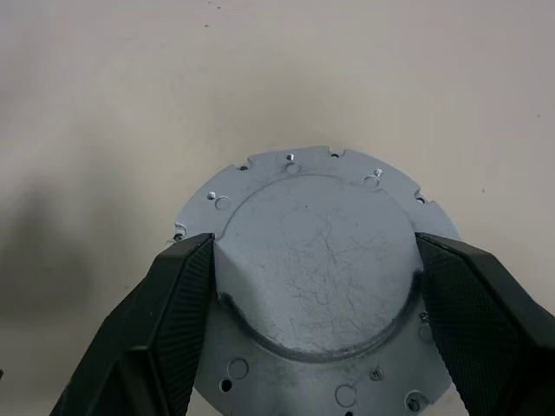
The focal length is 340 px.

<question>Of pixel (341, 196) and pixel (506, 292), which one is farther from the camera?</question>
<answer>Between pixel (341, 196) and pixel (506, 292), the one that lies farther from the camera is pixel (341, 196).</answer>
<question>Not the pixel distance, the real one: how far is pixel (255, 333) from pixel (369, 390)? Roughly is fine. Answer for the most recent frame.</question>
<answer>Between pixel (255, 333) and pixel (369, 390), the distance is 1 in.</answer>
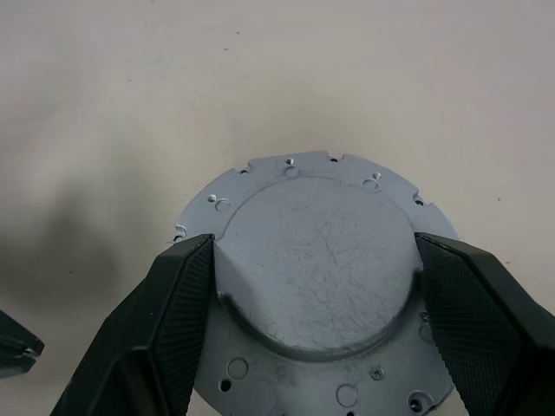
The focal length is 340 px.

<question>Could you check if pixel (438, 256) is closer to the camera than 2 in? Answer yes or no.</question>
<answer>No</answer>
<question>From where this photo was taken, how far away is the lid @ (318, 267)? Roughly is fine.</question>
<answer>Looking through the camera, the lid @ (318, 267) is about 4 in away.</answer>
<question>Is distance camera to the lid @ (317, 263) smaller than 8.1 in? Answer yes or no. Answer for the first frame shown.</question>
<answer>Yes</answer>
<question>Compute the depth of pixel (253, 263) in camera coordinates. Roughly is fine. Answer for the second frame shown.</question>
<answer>Pixel (253, 263) has a depth from the camera of 4 in.</answer>
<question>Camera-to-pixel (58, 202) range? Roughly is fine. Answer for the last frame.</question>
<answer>The camera is separated from pixel (58, 202) by 6 in.</answer>
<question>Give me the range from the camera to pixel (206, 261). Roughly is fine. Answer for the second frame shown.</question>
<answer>Pixel (206, 261) sits 4 in from the camera.</answer>
